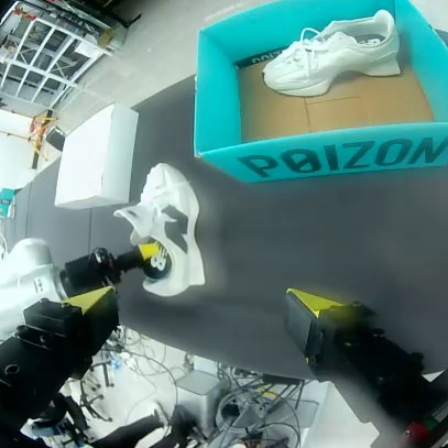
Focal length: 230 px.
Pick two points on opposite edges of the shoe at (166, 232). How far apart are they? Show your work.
Actual size: about 23.9 cm
Edges: (146, 183), (188, 286)
Size in pixels = sqrt((188 - 146)^2 + (286 - 183)^2) = 111 px
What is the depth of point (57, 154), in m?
3.252
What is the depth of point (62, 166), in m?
0.775
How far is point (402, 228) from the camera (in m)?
0.266
